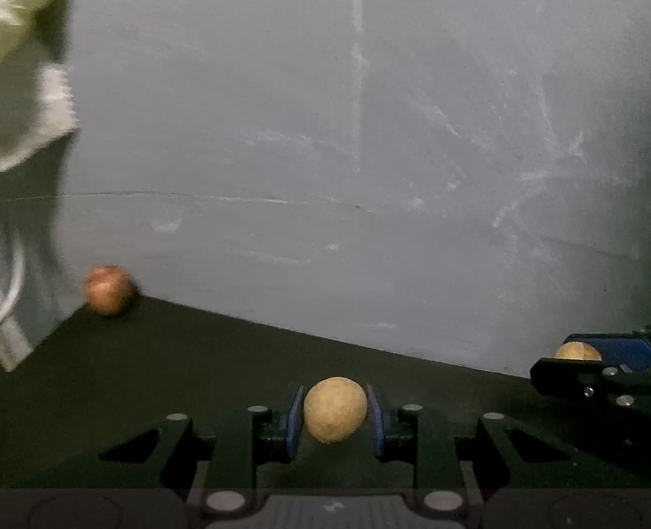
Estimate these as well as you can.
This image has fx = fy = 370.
The 3D distance between the spot at 466,40 and the spot at 382,61 comes to 60 mm.
The spot at 219,29 is at a depth of 248 mm.
The spot at 250,353 appears at a camera distance of 350 mm.
The nearer to the camera, of the spot at 421,249 and the spot at 382,61, is the spot at 382,61.
